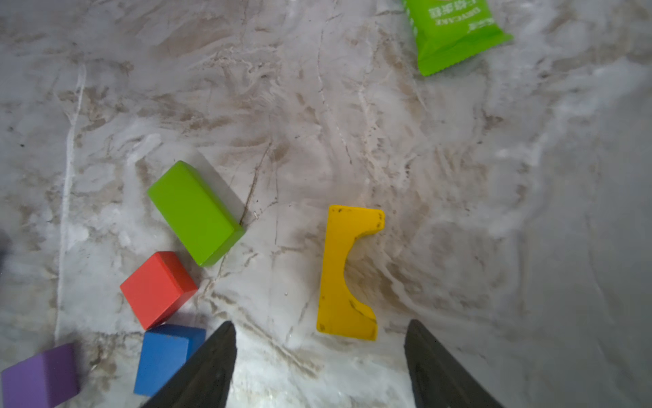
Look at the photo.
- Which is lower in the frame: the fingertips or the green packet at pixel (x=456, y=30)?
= the fingertips
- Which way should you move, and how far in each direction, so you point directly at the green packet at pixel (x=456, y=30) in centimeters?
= right by 8.8 / up by 11.3
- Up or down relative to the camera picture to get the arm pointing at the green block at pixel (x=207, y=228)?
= up
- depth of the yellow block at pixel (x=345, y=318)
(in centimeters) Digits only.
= 10.9
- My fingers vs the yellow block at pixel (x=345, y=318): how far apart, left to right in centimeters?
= right by 1.3
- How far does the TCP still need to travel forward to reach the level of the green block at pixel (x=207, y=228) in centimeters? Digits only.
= 5.5
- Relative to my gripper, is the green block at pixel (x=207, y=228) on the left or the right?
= left
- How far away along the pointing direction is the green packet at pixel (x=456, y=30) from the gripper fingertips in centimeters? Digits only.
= 11.2
